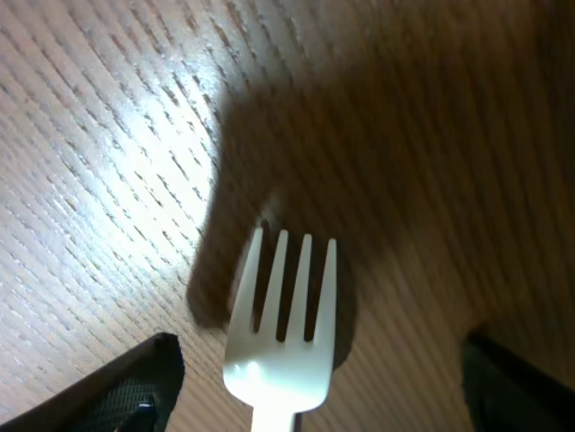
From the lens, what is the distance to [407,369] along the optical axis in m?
0.10

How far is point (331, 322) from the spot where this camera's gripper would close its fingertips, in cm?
1.2

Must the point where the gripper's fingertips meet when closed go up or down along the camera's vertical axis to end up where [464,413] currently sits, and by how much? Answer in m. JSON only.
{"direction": "down", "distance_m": 0.023}

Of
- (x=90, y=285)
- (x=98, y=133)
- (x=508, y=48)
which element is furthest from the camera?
(x=90, y=285)

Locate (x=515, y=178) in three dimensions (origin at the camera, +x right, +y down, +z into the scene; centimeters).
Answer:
(4.2, -0.7, 6.9)

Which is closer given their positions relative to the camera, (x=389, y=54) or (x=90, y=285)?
(x=389, y=54)

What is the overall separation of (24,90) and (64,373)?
9.0 centimetres

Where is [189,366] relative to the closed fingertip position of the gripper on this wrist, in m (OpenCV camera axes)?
(-0.035, 0.010, 0.020)

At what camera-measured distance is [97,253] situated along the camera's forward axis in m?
0.10

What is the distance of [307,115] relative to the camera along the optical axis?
0.07 metres

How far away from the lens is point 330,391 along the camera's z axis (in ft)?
0.36

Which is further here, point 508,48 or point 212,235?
point 212,235

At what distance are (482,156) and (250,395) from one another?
7.7 cm

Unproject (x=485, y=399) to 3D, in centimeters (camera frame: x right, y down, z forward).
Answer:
(4.2, 3.9, 8.0)

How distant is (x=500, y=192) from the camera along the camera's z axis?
0.07 m

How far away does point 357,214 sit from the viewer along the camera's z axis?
7.9cm

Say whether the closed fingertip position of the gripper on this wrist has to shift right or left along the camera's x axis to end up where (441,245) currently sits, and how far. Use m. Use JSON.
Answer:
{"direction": "right", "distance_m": 0.025}

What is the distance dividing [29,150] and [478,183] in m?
0.09

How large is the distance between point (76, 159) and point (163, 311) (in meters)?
0.04

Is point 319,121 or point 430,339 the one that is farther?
point 430,339

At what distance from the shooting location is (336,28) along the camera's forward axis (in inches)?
2.43

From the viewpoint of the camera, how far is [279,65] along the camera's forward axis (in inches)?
2.62

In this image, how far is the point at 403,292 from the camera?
0.287ft

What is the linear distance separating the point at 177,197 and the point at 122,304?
0.04 meters

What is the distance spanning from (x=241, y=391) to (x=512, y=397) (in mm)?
61

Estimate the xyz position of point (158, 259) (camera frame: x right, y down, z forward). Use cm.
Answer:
(-3.0, 1.0, 9.4)

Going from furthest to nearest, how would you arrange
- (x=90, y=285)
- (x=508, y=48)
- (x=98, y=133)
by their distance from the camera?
(x=90, y=285), (x=98, y=133), (x=508, y=48)
